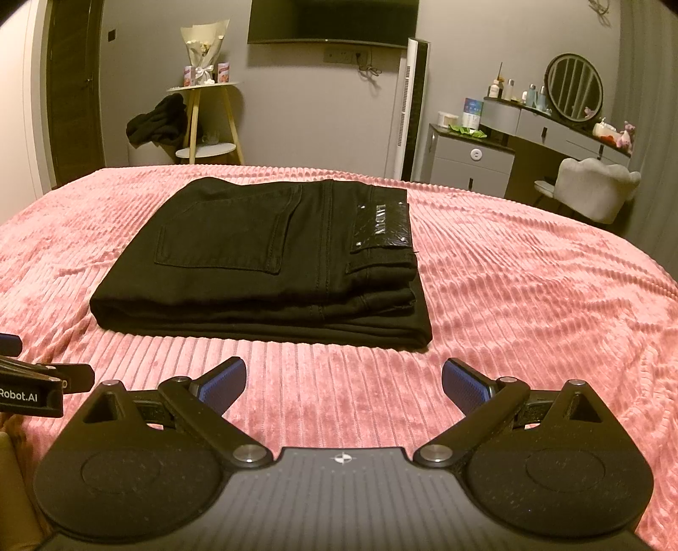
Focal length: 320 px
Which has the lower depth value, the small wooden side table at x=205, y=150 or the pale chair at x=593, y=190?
The pale chair, it seems.
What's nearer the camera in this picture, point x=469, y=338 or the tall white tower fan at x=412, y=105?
I'd say point x=469, y=338.
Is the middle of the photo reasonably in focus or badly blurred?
It is reasonably in focus, with fabric seams and ridges clearly visible.
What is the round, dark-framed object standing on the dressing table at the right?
A mirror
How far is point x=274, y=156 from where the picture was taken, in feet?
Estimated at 6.1 ft.
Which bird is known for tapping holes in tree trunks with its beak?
The woodpecker
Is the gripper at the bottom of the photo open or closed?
Open
